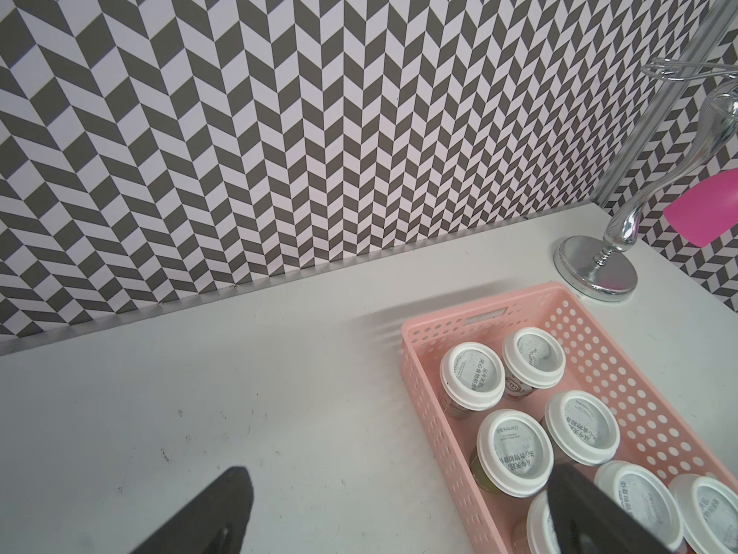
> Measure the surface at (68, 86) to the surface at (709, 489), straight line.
approximately 67.3 centimetres
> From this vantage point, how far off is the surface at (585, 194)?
approximately 75.4 centimetres
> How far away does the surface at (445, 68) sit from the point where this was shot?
approximately 41.1 centimetres
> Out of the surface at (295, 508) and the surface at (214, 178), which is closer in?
the surface at (295, 508)
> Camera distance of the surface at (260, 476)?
approximately 31.7 centimetres
